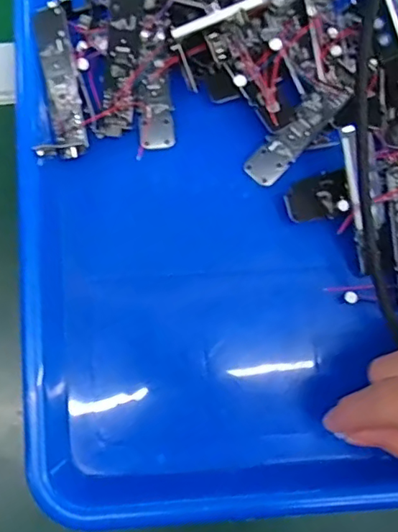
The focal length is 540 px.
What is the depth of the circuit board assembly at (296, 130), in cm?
30.4
